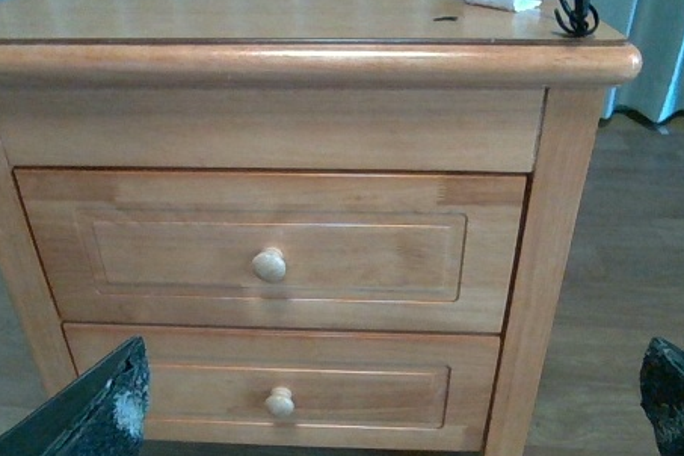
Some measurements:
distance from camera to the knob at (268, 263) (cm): 44.3
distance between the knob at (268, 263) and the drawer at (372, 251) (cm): 7.8
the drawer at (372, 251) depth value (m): 0.454
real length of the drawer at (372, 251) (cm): 36.7
